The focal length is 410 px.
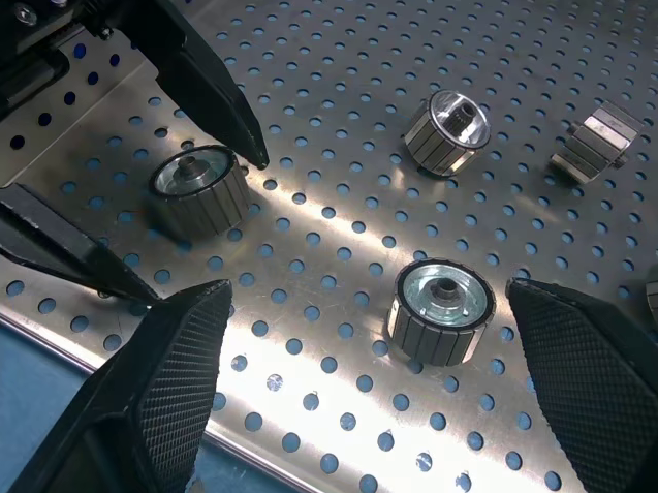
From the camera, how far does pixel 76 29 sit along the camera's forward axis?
13.6 centimetres

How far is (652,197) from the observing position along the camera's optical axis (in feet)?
0.77

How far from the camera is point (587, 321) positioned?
0.07 metres

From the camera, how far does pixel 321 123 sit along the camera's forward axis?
0.23 meters

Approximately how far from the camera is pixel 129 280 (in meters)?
0.14

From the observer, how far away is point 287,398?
0.16 metres

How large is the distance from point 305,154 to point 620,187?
0.18 meters

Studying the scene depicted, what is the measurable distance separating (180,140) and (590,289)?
0.22 metres

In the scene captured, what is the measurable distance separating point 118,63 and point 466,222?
199 mm

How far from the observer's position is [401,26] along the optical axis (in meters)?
0.28

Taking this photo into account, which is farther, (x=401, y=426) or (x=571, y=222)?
(x=571, y=222)

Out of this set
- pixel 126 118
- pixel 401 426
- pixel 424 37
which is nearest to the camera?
pixel 401 426

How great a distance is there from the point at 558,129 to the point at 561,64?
70 millimetres

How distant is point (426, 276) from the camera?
0.17 m

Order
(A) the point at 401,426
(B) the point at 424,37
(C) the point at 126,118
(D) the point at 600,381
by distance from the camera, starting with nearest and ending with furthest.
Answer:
(D) the point at 600,381, (A) the point at 401,426, (C) the point at 126,118, (B) the point at 424,37

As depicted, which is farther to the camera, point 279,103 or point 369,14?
point 369,14

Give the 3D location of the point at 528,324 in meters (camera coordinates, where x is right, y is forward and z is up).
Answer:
(0.046, 0.094, -0.018)

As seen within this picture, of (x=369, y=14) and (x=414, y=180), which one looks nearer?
(x=414, y=180)

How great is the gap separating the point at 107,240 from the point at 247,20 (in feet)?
0.56

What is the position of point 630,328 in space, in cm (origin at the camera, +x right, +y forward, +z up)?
(5.3, 7.1, -1.4)

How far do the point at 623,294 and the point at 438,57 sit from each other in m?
0.18

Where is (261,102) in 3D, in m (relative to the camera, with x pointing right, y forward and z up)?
(-0.038, 0.229, 0.081)

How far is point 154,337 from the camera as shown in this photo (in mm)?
70
